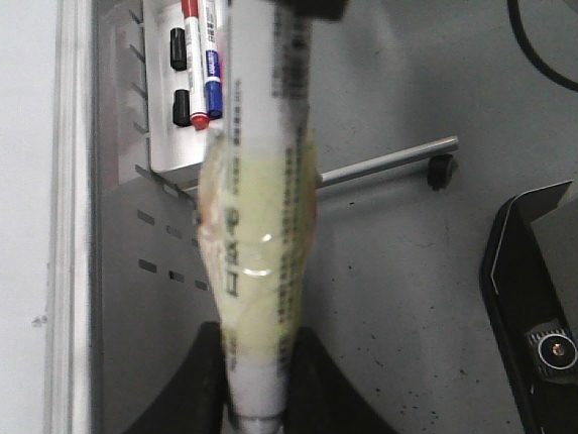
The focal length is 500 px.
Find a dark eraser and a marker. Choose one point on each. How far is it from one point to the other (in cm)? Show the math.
Dark eraser: at (179, 44), depth: about 47.3 cm
Marker: at (199, 116), depth: about 43.8 cm
Gap in the image plane: about 7.8 cm
Depth gap = 47.3 - 43.8 = 3.5 cm
Straight-line distance = sqrt(gap in the image plane^2 + depth gap^2) = sqrt(7.8^2 + 3.5^2) = 8.5 cm
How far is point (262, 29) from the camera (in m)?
0.08
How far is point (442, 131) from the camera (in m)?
1.11
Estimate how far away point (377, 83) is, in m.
1.20
